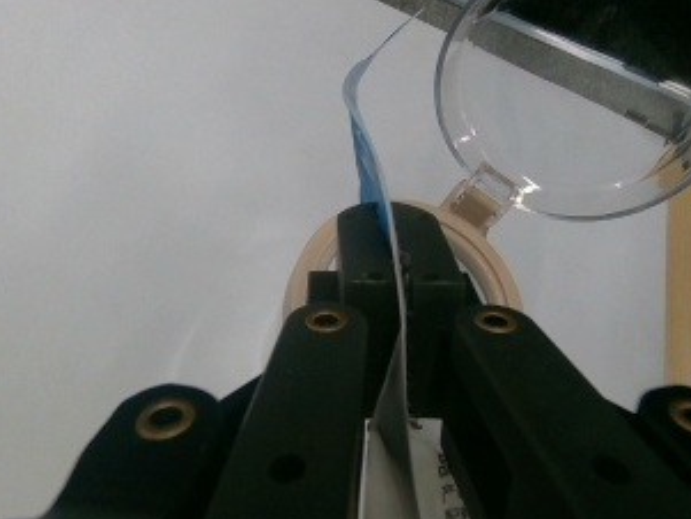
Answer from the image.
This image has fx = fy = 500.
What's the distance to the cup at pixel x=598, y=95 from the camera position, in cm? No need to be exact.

15 cm.

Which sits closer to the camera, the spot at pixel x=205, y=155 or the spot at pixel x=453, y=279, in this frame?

The spot at pixel x=453, y=279.

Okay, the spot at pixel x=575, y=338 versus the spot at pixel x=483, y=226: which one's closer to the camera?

The spot at pixel x=483, y=226.

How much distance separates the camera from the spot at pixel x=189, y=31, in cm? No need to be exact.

30 cm.

